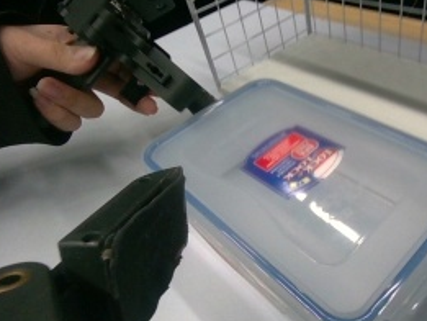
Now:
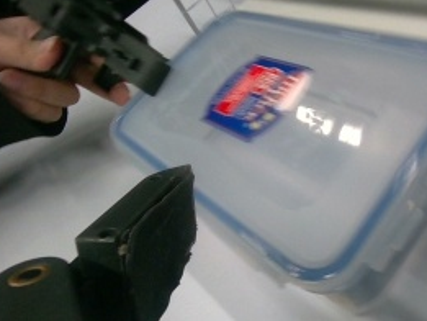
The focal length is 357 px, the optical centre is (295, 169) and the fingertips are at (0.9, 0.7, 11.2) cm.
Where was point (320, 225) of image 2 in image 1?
[347, 283]
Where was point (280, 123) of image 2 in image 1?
[316, 188]
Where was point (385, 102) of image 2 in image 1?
[404, 193]
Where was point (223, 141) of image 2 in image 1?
[260, 192]
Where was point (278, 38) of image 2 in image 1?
[315, 113]
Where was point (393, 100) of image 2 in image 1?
[411, 193]
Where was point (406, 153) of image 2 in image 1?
[420, 238]
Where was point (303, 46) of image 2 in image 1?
[337, 127]
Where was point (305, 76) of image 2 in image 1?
[339, 153]
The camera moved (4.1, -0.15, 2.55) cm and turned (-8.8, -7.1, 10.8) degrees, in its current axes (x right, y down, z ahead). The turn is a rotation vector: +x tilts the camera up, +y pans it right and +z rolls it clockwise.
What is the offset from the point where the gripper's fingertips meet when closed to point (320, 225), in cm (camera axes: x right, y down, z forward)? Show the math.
Match in image 1: (347, 283)
Lens distortion: small
Without the rotation = (347, 283) rotated by (8.8, 7.1, -10.8) degrees = (406, 212)
Parallax in x = 406 - 320 = 86 px
Pixels from centre = 406 - 295 = 111 px
Depth = (focal length * move right - pixels from centre * move ahead) / parallax = (357 * 4.1 - 111 * 2.55) / 86 = (1463.7 - 283.05) / 86 = 1180.65 / 86 = 13.7 cm
Right of the camera = (x - centre x) * depth / focal length = (320 - 295) * 13.7 / 357 = 1.0 cm
Down from the camera = (y - centre y) * depth / focal length = (225 - 169) * 13.7 / 357 = 2.1 cm
Offset = (right, down, depth) - fingertips = (1.0, 2.1, 13.7) - (0.9, 0.7, 11.2) = (0.1, 1.4, 2.5) cm
Between the fingers? no
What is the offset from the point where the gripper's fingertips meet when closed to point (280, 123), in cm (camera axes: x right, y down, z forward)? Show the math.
Match in image 1: (316, 188)
Lens distortion: small
Without the rotation = (316, 188) rotated by (8.8, 7.1, -10.8) degrees = (359, 125)
Parallax in x = 359 - 280 = 79 px
Pixels from centre = 359 - 295 = 64 px
Depth = (focal length * move right - pixels from centre * move ahead) / parallax = (357 * 4.1 - 64 * 2.55) / 79 = (1463.7 - 163.2) / 79 = 1300.5 / 79 = 16.5 cm
Right of the camera = (x - centre x) * depth / focal length = (280 - 295) * 16.5 / 357 = -0.7 cm
Down from the camera = (y - centre y) * depth / focal length = (123 - 169) * 16.5 / 357 = -2.1 cm
Offset = (right, down, depth) - fingertips = (-0.7, -2.1, 16.5) - (0.9, 0.7, 11.2) = (-1.6, -2.8, 5.3) cm
Between the fingers? no
